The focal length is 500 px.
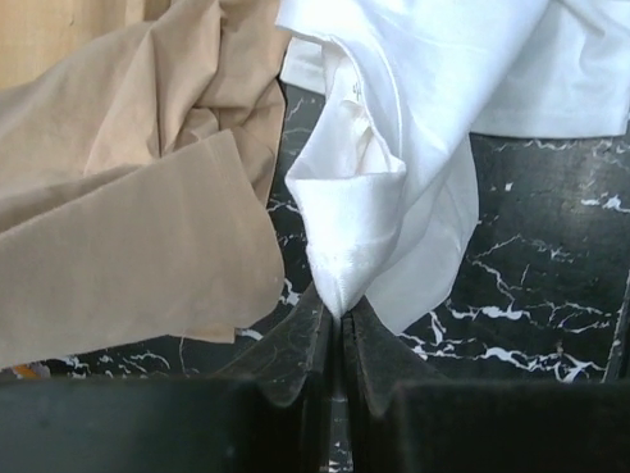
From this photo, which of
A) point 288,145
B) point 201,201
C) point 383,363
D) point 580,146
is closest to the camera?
point 383,363

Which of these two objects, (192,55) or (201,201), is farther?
(192,55)

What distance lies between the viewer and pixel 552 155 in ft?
1.17

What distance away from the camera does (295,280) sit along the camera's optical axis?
1.393ft

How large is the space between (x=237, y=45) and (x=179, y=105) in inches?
2.80

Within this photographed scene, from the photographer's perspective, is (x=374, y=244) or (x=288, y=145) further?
(x=288, y=145)

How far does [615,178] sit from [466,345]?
0.17 meters

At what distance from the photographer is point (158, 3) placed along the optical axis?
385mm

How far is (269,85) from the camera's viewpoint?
1.297ft

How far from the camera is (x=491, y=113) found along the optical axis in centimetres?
35.1

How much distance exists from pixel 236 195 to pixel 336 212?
0.485 ft

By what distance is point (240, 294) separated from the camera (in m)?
0.25

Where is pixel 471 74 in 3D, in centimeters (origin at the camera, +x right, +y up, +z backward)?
(6.2, 6.4, -19.4)

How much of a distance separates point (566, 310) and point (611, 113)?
0.15m

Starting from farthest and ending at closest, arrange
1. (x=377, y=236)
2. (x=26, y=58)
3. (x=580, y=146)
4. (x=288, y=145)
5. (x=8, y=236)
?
(x=26, y=58) > (x=288, y=145) > (x=580, y=146) > (x=8, y=236) > (x=377, y=236)

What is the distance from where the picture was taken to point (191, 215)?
0.22 m

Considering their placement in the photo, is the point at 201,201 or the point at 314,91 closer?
the point at 201,201

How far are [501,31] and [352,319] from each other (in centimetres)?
15.8

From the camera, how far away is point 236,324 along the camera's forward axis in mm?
279

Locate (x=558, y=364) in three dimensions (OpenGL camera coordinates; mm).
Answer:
(187, -98, -374)

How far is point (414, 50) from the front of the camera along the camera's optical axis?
0.20 meters

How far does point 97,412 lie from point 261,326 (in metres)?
0.41

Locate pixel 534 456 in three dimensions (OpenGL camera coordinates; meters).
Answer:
(0.014, -0.014, -0.030)
